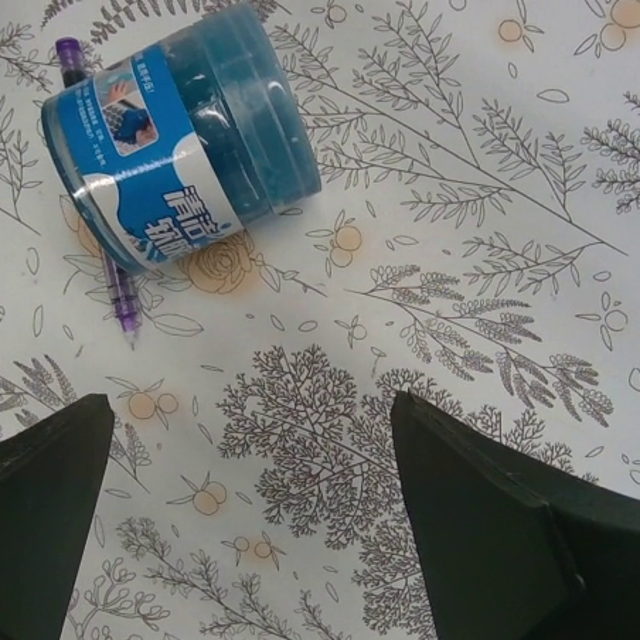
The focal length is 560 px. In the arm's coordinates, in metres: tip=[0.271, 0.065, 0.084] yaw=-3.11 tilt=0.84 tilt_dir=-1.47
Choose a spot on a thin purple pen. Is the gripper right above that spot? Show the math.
Thin purple pen: at (121, 289)
Spot straight below the gripper: (267, 375)
Error right in the picture ≈ -0.057 m
Error up in the picture ≈ 0.035 m
Picture right, in the arm's axes = (cos(yaw), sin(yaw)) = (cos(-3.11), sin(-3.11)) = (-1.000, -0.032)
Picture up, in the arm's axes = (-sin(yaw), cos(yaw)) = (0.032, -1.000)
Move = error right * picture right + error up * picture up = -0.057 * (-1.000, -0.032) + 0.035 * (0.032, -1.000) = (0.058, -0.033) m
Goal = tip + move = (0.271, 0.065) + (0.058, -0.033) = (0.329, 0.032) m
Distance to move = sqrt(0.058^2 + (-0.033)^2) = 0.067 m
Lined up (within 0.02 m)? 0.067 >= 0.02, so no
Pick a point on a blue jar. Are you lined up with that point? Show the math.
Blue jar: at (180, 145)
Spot straight below the gripper: (267, 375)
Error right in the picture ≈ -0.021 m
Error up in the picture ≈ 0.073 m
Picture right, in the arm's axes = (cos(yaw), sin(yaw)) = (cos(-3.11), sin(-3.11)) = (-1.000, -0.032)
Picture up, in the arm's axes = (-sin(yaw), cos(yaw)) = (0.032, -1.000)
Move = error right * picture right + error up * picture up = -0.021 * (-1.000, -0.032) + 0.073 * (0.032, -1.000) = (0.023, -0.072) m
Goal = tip + move = (0.271, 0.065) + (0.023, -0.072) = (0.294, -0.007) m
Distance to move = sqrt(0.023^2 + (-0.072)^2) = 0.076 m
Lined up (within 0.02 m)? 0.076 >= 0.02, so no
